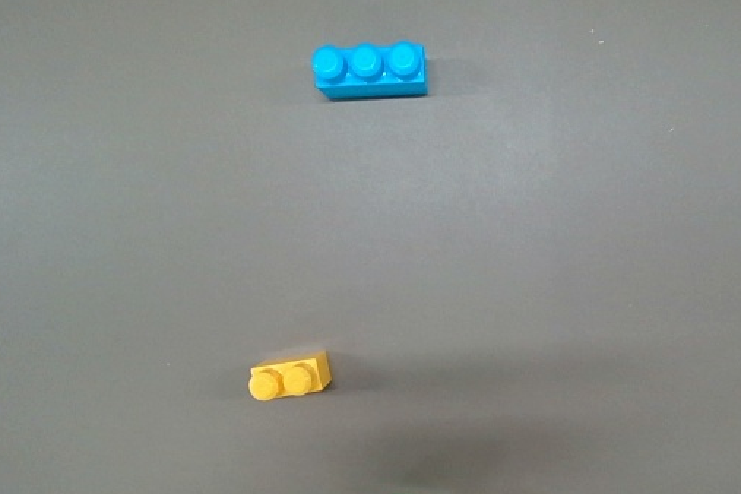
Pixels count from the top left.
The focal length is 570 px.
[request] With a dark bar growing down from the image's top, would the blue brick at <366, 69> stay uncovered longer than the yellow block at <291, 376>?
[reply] no
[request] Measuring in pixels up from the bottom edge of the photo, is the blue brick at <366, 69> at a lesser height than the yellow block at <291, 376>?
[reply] no
